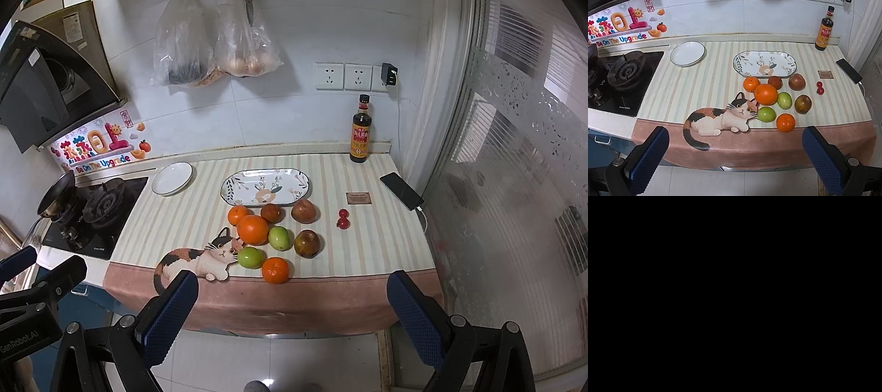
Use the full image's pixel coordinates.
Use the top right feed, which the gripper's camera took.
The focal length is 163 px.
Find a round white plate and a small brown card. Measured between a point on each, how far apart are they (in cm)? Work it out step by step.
Round white plate: at (687, 57), depth ≈ 76.3 cm
Small brown card: at (825, 74), depth ≈ 65.7 cm
Gap across the image ≈ 64.5 cm
Depth gap = 76.3 - 65.7 = 10.6 cm
Total distance = √(gap across the image² + depth gap²) = √(64.5² + 10.6²) = 65.4 cm
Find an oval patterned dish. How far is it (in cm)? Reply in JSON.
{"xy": [765, 67], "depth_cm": 69.3}
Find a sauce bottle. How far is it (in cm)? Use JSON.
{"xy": [825, 32], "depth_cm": 67.5}
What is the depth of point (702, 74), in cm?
69.6
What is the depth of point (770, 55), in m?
0.73
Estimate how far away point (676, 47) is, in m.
0.79
